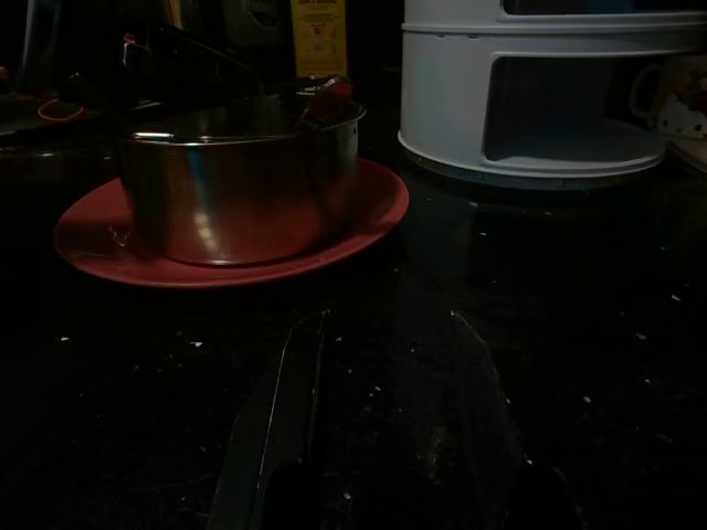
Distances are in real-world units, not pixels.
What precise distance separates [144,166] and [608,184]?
1.105 ft

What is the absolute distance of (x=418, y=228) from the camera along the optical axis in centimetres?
29.9

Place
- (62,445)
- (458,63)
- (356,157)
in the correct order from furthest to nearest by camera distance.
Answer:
(458,63), (356,157), (62,445)

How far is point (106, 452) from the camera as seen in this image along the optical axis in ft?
0.507

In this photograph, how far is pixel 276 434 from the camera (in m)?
0.069

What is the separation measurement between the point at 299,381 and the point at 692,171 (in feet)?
1.445

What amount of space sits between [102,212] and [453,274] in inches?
8.97

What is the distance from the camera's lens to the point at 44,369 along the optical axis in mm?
193

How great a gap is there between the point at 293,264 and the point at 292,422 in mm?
166

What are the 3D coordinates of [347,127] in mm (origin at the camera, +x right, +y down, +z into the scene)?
(-3, -72, 249)

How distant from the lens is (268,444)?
2.67 inches

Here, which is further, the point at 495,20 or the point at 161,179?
the point at 495,20

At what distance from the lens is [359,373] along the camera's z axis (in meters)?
0.188

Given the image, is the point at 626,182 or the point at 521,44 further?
the point at 626,182

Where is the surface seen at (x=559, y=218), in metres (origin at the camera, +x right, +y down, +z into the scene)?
(0.146, -0.027, 0.312)

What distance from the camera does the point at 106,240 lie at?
261 mm

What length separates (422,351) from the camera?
0.199 metres

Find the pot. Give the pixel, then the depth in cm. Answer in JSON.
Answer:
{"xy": [242, 183], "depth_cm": 22.3}
